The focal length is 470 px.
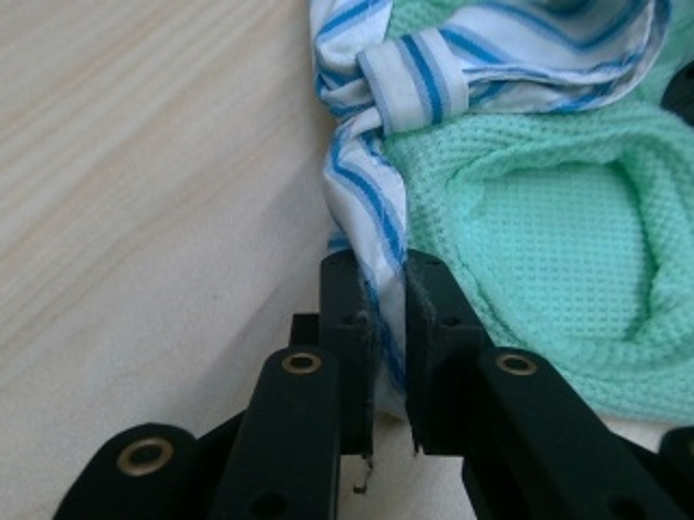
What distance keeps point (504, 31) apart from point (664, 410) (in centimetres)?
7.9

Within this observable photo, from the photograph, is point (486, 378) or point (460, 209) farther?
point (460, 209)

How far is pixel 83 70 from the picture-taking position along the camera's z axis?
0.14m

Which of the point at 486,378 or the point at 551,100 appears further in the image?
the point at 551,100

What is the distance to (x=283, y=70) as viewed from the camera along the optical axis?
0.14m

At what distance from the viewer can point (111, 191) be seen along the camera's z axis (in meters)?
0.12

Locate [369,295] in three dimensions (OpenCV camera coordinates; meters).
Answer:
(0.004, 0.007, 0.089)

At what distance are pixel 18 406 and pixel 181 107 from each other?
8.7 centimetres

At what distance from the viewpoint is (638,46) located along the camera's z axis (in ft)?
0.32

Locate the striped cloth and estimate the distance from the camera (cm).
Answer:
(367, 206), 9.1 cm

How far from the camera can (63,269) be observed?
11.3 cm

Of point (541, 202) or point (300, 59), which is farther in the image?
point (300, 59)

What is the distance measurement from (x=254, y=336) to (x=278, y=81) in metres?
0.08

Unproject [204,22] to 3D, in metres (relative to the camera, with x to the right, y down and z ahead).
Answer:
(-0.045, -0.075, 0.146)

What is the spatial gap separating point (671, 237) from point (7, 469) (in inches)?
5.83

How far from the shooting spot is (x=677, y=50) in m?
0.12

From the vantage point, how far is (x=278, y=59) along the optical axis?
0.468 ft

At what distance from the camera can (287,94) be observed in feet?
0.45
